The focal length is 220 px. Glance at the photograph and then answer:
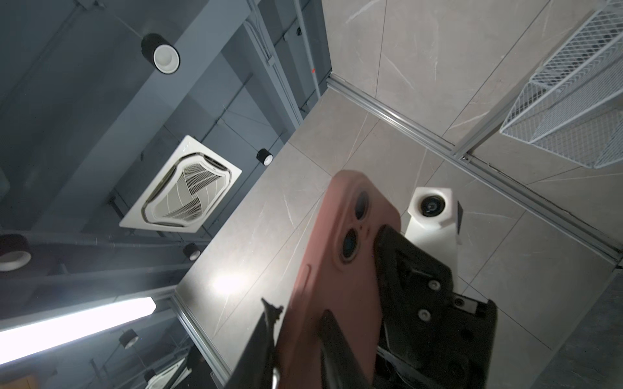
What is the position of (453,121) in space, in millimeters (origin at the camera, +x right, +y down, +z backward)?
(438, -194, -612)

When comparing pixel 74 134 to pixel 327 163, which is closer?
pixel 327 163

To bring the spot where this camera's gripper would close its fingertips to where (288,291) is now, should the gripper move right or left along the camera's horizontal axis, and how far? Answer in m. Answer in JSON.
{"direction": "left", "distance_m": 0.032}

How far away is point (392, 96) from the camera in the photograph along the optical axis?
2.309 feet

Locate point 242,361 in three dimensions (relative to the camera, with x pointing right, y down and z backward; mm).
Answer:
(-16, 46, -64)

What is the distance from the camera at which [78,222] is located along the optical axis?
1.776 m

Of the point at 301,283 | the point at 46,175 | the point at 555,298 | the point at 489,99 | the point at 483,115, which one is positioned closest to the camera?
the point at 301,283

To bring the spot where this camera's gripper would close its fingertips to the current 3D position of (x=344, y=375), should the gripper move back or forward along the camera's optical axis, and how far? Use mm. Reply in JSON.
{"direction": "back", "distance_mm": 35}

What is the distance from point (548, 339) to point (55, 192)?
2640 mm

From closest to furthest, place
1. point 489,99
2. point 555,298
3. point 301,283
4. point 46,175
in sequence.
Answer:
point 301,283 → point 489,99 → point 555,298 → point 46,175

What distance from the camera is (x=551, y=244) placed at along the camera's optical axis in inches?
23.86

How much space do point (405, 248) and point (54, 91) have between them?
251.3 centimetres

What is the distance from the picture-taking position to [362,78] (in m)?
0.739

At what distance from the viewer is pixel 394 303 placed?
0.406 feet

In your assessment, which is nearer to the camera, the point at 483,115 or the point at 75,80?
the point at 483,115

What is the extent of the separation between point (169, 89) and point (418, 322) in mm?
2151

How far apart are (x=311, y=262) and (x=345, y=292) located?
2.5 centimetres

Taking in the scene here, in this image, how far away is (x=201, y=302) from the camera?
841 millimetres

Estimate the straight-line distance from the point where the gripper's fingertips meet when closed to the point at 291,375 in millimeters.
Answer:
21

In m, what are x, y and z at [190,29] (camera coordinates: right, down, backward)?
(-0.810, -1.175, -1.649)

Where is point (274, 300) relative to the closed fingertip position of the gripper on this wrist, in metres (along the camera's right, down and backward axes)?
(-0.080, 0.300, -0.675)

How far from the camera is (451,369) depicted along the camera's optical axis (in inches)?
4.92

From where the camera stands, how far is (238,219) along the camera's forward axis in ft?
2.838

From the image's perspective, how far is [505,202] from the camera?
2.140ft

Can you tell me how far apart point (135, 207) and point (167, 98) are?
90.6 cm

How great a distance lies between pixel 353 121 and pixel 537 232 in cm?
62.9
